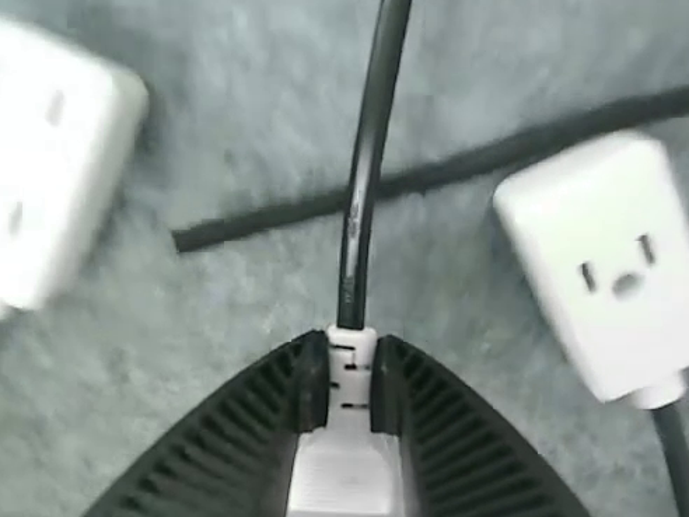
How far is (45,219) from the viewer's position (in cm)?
12.2

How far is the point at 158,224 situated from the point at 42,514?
3.11 inches

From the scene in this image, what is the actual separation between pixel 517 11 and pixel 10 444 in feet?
0.49

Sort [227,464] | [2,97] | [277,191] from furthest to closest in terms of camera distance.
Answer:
[277,191], [2,97], [227,464]

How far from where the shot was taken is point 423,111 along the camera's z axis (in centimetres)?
13.2

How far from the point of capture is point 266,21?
0.426 feet

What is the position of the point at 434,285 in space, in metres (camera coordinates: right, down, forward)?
(0.020, 0.006, 0.141)

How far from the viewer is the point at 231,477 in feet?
0.29

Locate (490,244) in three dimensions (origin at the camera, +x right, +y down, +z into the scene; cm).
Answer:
(3.3, -0.3, 13.8)

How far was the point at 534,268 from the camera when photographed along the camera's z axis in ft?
0.39

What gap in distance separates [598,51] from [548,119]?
1.7 cm

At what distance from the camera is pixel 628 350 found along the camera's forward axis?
0.12 meters

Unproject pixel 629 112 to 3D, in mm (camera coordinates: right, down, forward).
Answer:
(57, -29, 124)

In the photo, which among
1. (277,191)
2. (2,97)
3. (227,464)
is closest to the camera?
(227,464)

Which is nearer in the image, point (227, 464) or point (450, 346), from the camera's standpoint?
point (227, 464)

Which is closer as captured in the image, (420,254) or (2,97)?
(2,97)

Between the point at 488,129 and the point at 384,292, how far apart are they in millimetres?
42

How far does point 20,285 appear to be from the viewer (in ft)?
0.41

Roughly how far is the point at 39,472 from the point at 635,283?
142 mm

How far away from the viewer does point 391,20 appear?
10.4 centimetres

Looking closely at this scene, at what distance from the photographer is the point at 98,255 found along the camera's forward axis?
0.474 ft

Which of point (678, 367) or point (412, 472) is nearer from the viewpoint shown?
point (412, 472)

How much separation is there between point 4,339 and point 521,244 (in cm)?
11.7
